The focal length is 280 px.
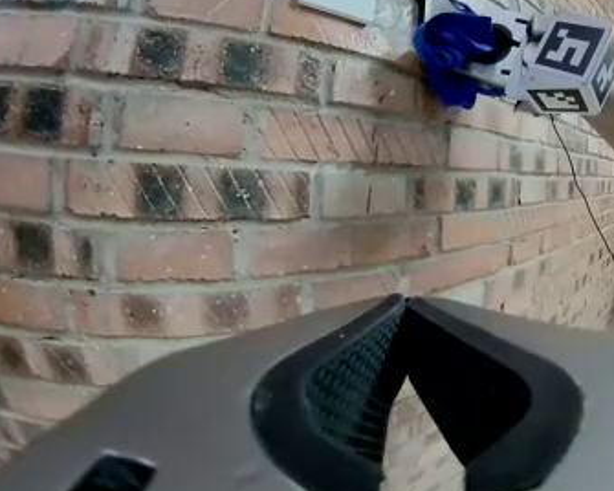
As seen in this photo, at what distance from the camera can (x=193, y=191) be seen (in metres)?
0.26

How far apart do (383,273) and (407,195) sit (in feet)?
0.34

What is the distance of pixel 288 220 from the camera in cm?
29.3

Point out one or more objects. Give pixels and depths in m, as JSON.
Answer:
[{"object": "cloth", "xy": [446, 54], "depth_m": 0.209}]

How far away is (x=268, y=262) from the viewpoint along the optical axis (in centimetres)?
30.1

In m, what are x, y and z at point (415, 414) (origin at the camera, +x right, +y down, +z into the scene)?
(0.165, 0.308, 0.455)

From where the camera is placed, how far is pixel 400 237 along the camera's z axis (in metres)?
0.34

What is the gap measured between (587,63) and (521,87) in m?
0.07

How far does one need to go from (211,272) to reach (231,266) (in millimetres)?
20

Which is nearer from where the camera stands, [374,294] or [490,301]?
[374,294]

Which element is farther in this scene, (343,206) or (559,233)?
(559,233)

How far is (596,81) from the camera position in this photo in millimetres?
113

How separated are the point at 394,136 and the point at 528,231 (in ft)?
1.23

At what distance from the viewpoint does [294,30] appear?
231mm

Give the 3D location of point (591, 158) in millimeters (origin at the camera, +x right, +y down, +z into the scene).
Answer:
(773, -191, 477)

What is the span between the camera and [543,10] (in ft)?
0.98

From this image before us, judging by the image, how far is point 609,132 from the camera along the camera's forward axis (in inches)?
6.74

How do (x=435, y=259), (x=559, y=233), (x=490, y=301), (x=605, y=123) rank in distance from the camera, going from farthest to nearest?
(x=559, y=233)
(x=490, y=301)
(x=435, y=259)
(x=605, y=123)
